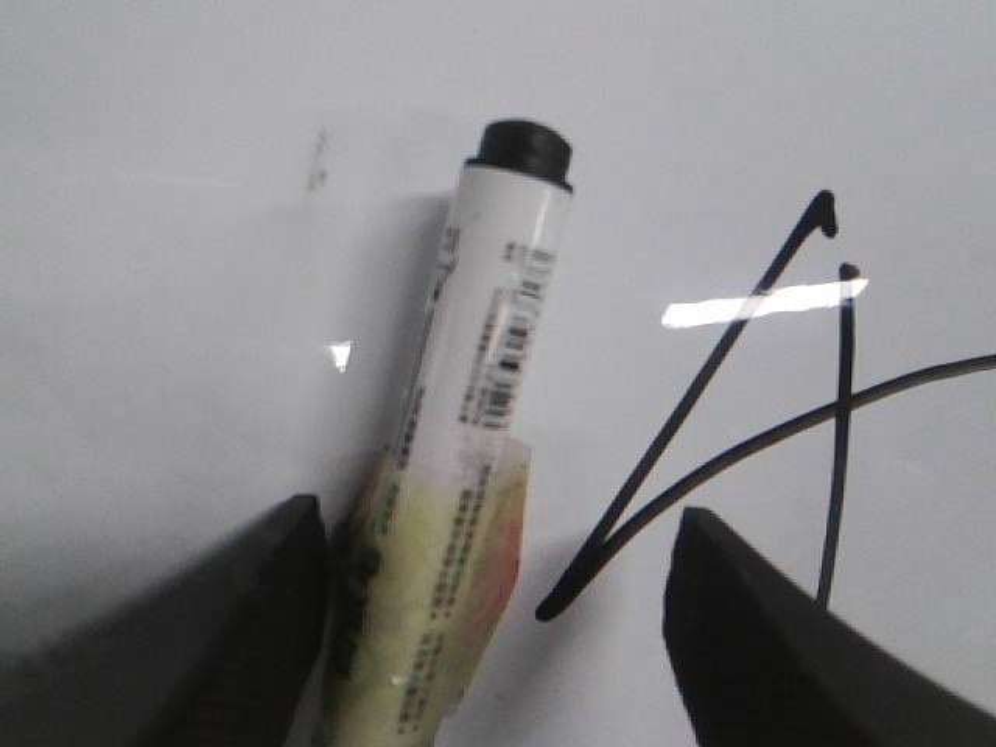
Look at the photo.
Determine how far the end effector tips are from the marker seen at 501,333. (Unit: cm)
3.9 cm
